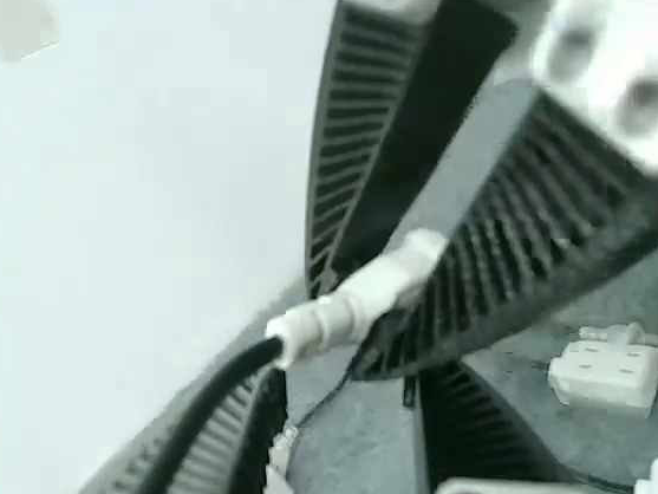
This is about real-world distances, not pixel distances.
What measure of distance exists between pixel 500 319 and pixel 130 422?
19.47 inches

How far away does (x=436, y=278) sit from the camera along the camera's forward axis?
9.0 cm

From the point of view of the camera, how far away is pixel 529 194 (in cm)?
7.3

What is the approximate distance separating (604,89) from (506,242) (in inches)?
1.03

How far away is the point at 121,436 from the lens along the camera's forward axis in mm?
495

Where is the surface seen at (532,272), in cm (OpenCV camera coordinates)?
(2.8, 0.3, 7.3)

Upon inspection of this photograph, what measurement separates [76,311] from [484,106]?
22.74 inches

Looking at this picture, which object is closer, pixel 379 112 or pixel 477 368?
pixel 379 112

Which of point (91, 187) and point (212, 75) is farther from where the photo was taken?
point (212, 75)

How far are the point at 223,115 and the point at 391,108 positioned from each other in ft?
1.535

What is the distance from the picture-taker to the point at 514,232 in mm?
76

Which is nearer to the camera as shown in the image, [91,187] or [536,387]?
[536,387]

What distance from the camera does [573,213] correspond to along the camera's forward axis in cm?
6.7

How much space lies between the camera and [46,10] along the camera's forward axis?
1.460 feet

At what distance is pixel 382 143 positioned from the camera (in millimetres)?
96

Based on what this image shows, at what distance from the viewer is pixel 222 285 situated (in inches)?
21.38

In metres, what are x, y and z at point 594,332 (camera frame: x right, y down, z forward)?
(0.169, 0.055, 0.337)

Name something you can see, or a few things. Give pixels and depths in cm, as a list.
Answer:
- white socket block [610,370]: 30.0 cm
